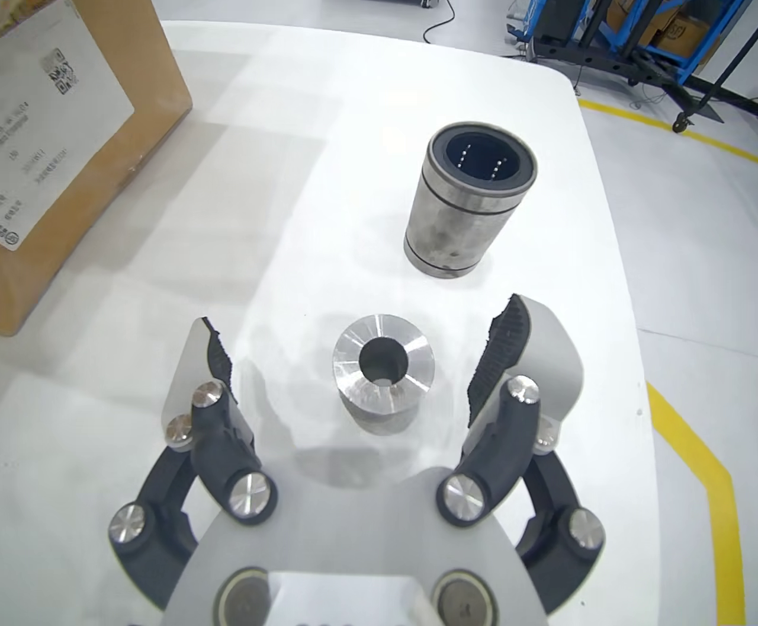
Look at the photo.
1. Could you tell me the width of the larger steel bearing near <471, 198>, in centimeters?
4.8 centimeters
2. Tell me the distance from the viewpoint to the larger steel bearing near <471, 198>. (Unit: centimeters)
12.0 centimeters
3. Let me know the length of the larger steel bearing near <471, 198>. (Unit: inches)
3.3 inches
